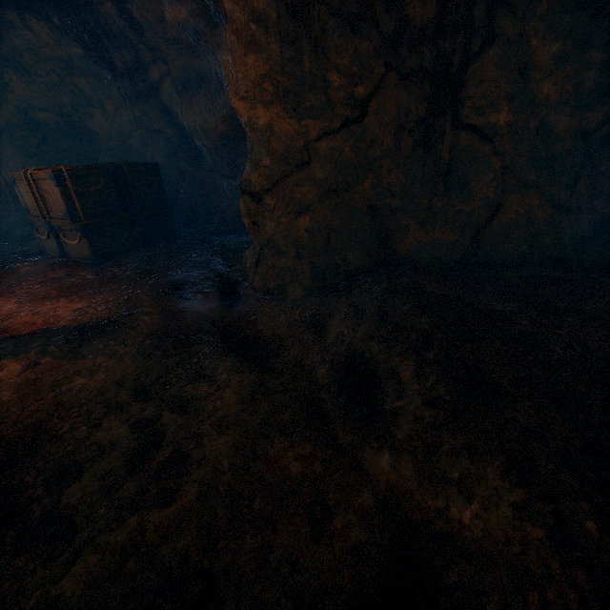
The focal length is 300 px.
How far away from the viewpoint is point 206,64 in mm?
7301

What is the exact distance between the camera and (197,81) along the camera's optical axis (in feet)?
25.2

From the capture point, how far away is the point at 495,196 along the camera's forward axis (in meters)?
4.41

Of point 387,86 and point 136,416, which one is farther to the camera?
point 387,86

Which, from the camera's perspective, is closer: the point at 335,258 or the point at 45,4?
the point at 335,258

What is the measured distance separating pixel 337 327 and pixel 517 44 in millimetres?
4542

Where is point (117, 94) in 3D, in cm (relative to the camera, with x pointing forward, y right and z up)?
(876, -538, 603)

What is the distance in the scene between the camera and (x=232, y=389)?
8.30ft

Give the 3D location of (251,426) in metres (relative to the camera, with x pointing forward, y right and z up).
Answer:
(2.17, -0.38, -0.86)

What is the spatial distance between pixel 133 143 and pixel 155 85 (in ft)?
7.08

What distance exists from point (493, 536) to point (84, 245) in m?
7.04

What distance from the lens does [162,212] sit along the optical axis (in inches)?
273

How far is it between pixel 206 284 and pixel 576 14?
20.2ft

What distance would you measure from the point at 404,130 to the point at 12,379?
16.8ft

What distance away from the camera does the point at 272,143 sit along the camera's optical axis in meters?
3.72

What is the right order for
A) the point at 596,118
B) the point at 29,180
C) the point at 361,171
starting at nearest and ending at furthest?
the point at 361,171 < the point at 596,118 < the point at 29,180

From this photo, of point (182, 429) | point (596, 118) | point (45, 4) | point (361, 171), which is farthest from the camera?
point (45, 4)

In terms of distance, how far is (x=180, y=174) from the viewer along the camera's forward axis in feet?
31.0

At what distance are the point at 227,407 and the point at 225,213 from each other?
6998 mm

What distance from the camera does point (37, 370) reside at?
113 inches

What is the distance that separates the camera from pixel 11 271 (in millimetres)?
5816

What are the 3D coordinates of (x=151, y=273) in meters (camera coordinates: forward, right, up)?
(5.22, -2.64, 0.55)

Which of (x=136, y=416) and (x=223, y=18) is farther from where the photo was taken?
(x=223, y=18)
